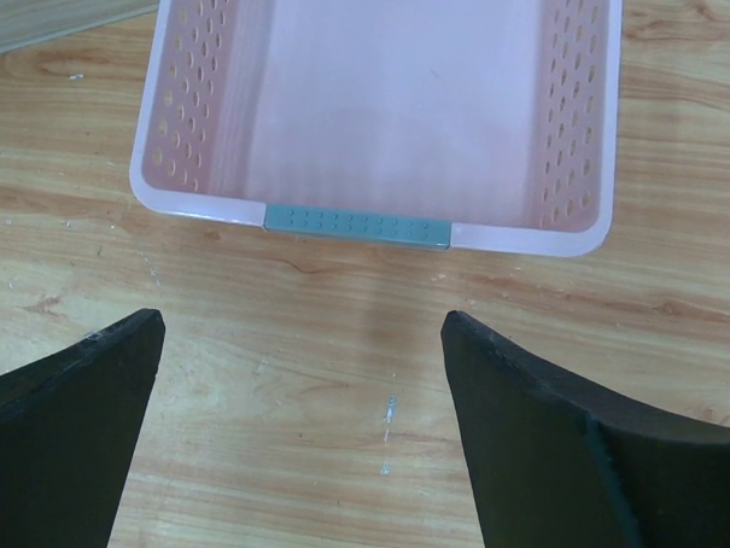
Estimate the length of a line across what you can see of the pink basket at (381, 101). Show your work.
Actual span: about 20.7 cm
Opposite edges: (145, 90), (615, 113)
Span in the image = sqrt((615 - 145)^2 + (113 - 90)^2) = 471 px
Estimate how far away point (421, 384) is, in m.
0.289
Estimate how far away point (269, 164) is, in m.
0.313
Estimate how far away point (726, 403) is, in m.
0.274
